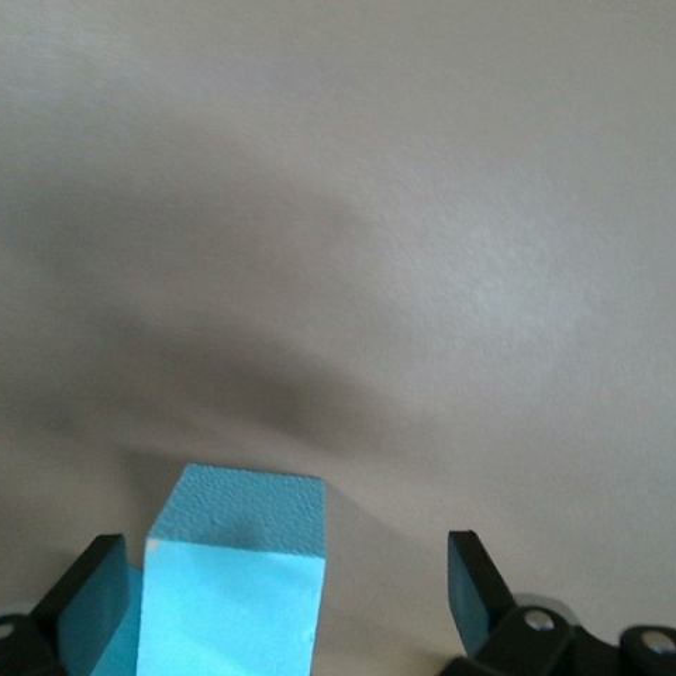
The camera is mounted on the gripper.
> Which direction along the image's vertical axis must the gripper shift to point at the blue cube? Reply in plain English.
Direction: down.
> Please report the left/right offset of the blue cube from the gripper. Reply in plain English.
Maybe 18 mm to the left.
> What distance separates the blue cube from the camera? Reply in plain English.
It's 180 mm away.
